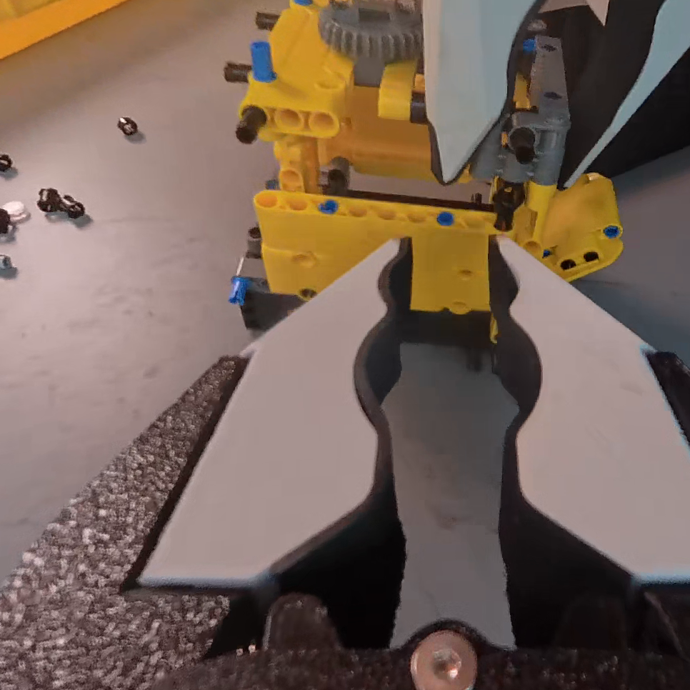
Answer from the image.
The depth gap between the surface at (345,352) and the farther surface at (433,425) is 4.0 inches.
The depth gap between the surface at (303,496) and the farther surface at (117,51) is 10.2 inches.
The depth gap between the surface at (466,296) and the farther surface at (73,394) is 1.9 inches.
